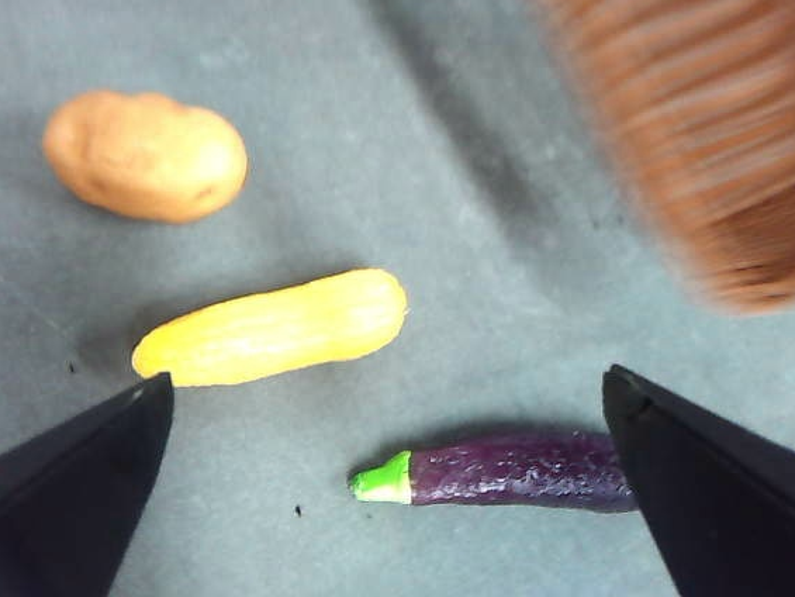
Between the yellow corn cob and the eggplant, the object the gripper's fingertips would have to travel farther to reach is the eggplant.
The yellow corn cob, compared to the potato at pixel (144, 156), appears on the right side in the image.
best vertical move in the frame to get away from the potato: down
